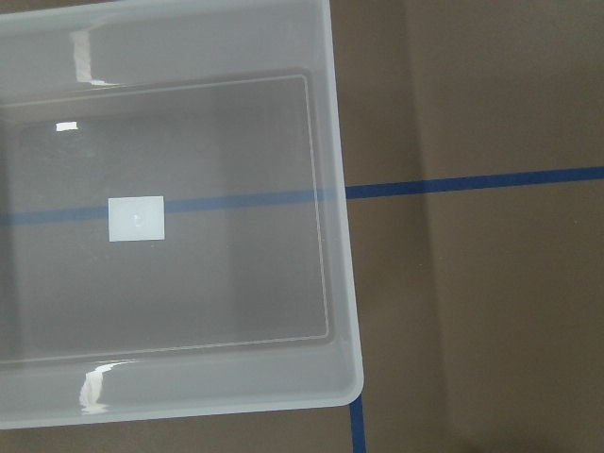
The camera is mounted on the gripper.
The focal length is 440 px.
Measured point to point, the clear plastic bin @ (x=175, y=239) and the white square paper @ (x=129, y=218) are four centimetres apart.
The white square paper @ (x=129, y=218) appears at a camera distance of thirty-five centimetres.
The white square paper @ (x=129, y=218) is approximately four centimetres in width.
